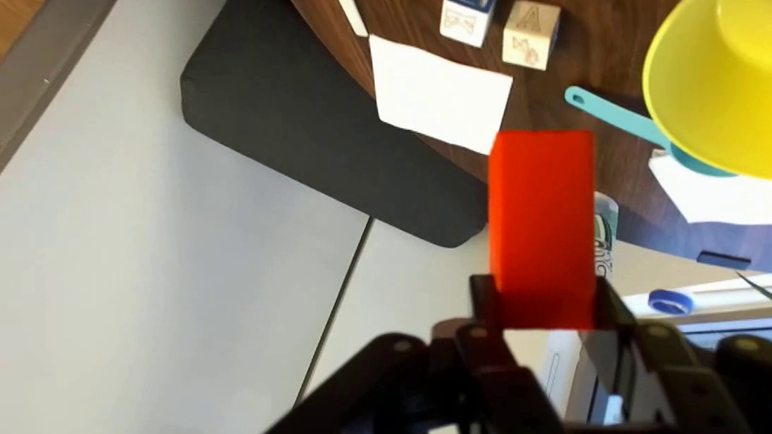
the red block near 541,160 depth (from camera) = 157 mm
the red block near 541,160 grasp width = 31 mm
object length the red block near 541,160 = 60 mm
